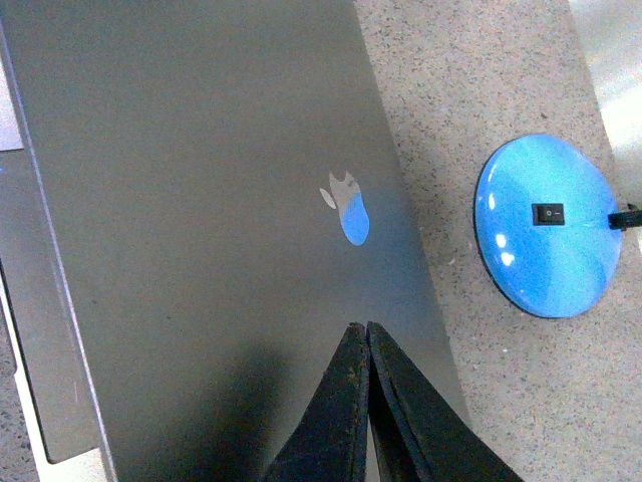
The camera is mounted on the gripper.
The surface at column 363, row 358 is at a depth of 3.3 in.
Between the surface at column 421, row 458 and the surface at column 418, row 250, the one lying at greater depth is the surface at column 418, row 250.
The surface at column 544, row 420 is more remote from the camera than the surface at column 27, row 311 by 4.2 in.
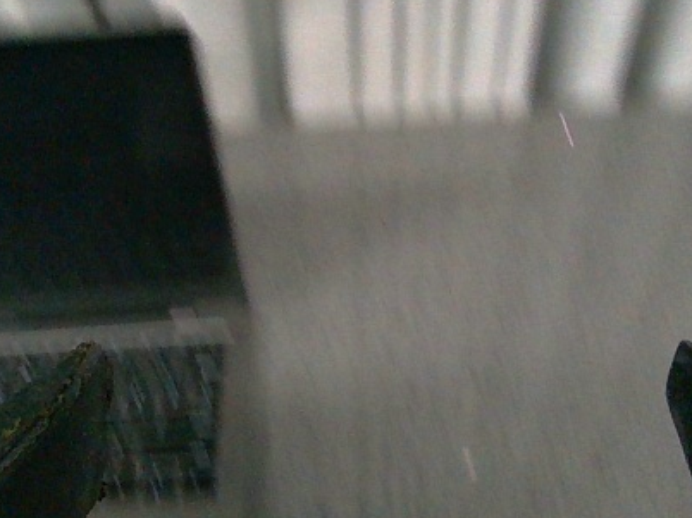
The surface at column 291, row 159 is at a depth of 22.4 in.
Between the surface at column 326, row 491 and the surface at column 586, row 370, the one lying at greater depth is the surface at column 586, row 370.
The surface at column 259, row 98 is more remote from the camera than the surface at column 207, row 350 by 7.7 in.
